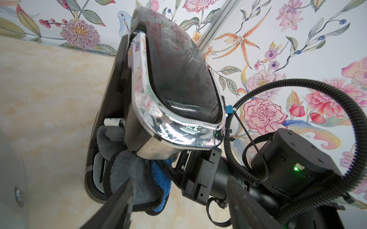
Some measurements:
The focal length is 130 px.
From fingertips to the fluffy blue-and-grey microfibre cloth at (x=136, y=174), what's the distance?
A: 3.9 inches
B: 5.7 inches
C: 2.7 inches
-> A
